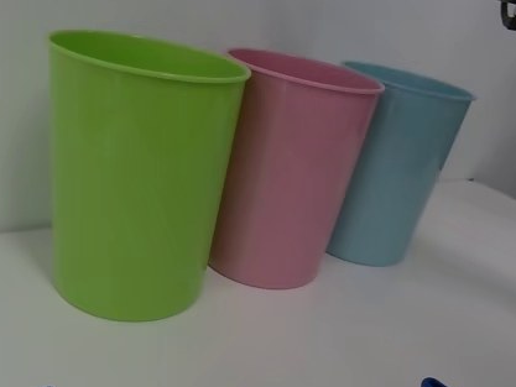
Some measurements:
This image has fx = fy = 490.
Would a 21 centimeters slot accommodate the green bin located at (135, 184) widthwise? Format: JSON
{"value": true}
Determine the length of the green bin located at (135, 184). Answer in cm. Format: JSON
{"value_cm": 24.8}
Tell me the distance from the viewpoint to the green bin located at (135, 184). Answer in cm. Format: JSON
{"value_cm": 35.7}
